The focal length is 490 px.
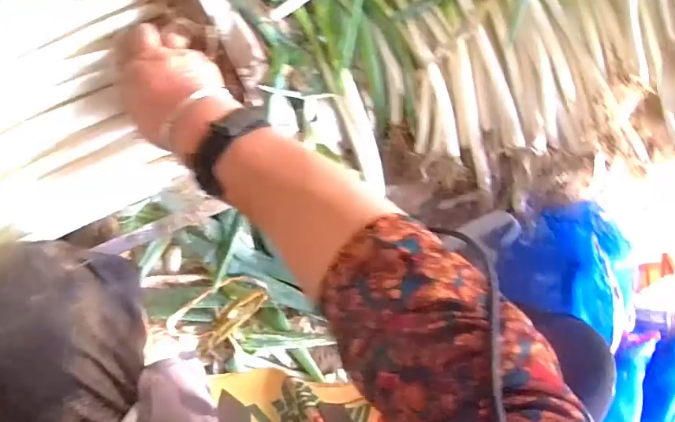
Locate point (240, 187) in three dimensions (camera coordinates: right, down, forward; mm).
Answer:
(-65, -16, 324)

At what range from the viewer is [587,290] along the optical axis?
2.322 ft

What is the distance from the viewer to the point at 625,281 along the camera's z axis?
81.5 centimetres

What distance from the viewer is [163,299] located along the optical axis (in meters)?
0.661

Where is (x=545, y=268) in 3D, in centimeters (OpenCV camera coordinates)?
(36.5, 7.7, 78.7)

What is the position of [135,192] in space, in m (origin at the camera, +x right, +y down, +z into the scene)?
(-0.189, -0.022, 0.435)

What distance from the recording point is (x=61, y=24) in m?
0.385

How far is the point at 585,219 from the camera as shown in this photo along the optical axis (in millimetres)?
791

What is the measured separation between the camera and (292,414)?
0.503m

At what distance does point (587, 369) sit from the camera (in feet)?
1.379

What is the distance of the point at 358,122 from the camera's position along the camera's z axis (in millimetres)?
809

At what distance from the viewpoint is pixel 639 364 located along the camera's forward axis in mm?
752
